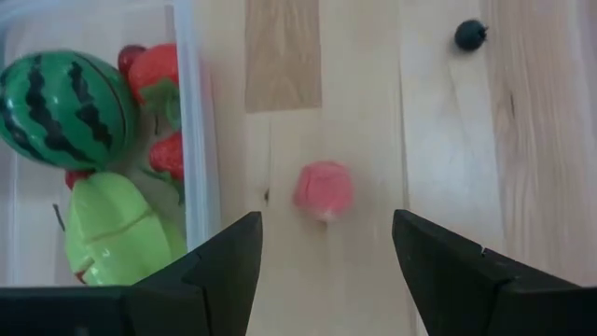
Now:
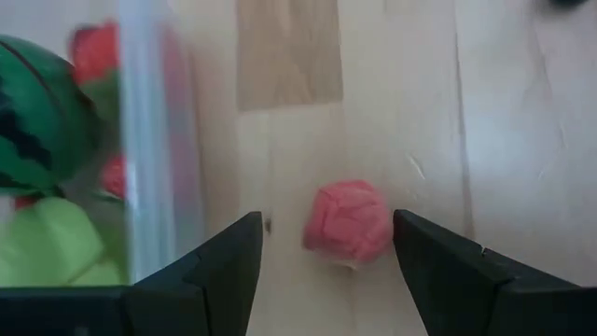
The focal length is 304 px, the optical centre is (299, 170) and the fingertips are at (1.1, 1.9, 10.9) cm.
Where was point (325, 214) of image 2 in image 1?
[308, 183]
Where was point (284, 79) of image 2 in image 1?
[280, 90]
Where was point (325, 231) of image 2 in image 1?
[307, 194]
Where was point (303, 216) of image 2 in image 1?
[292, 184]
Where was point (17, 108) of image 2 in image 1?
[96, 105]
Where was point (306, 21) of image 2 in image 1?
[297, 48]
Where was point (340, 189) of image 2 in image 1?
[318, 165]
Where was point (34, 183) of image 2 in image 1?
[97, 159]
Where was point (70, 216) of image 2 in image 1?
[122, 184]
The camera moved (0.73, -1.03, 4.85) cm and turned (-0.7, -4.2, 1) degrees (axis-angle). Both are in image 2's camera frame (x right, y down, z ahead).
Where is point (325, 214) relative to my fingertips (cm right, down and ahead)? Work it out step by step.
Same point in image 1: (308, 183)
Lens distortion: small
With the camera's turn undone = (308, 183) rotated by (0.7, 4.2, -1) degrees = (331, 179)
Shift in y = 179 - 214 = -35 px
Pixels from centre = 179 - 170 = 9 px
Depth = (focal length * move down - pixels from centre * move ahead) / shift = (304 * (-1.03) - 9 * 4.85) / (-35) = (-313.12 - 43.65) / (-35) = -356.77 / (-35) = 10.2 cm
Right of the camera = (x - centre x) * depth / focal length = (325 - 299) * 10.2 / 304 = 0.9 cm
Down from the camera = (y - centre y) * depth / focal length = (214 - 170) * 10.2 / 304 = 1.5 cm
Offset = (right, down, depth) - fingertips = (0.9, 1.5, 10.2) - (1.1, 1.9, 10.9) = (-0.2, -0.4, -0.7) cm
Between the fingers? yes
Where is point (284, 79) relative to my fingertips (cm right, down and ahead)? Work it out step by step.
Same point in image 1: (280, 90)
Lens distortion: small
With the camera's turn undone = (280, 90) rotated by (0.7, 4.2, -1) degrees = (301, 86)
Shift in x = 301 - 284 = 17 px
Pixels from centre = 301 - 299 = 2 px
Depth = (focal length * move right - pixels from centre * move ahead) / shift = (304 * 0.73 - 2 * 4.85) / 17 = (221.92 - 9.7) / 17 = 212.22 / 17 = 12.5 cm
Right of the camera = (x - centre x) * depth / focal length = (284 - 299) * 12.5 / 304 = -0.6 cm
Down from the camera = (y - centre y) * depth / focal length = (79 - 170) * 12.5 / 304 = -3.7 cm
Offset = (right, down, depth) - fingertips = (-0.6, -3.7, 12.5) - (1.1, 1.9, 10.9) = (-1.7, -5.6, 1.6) cm
Between the fingers? no
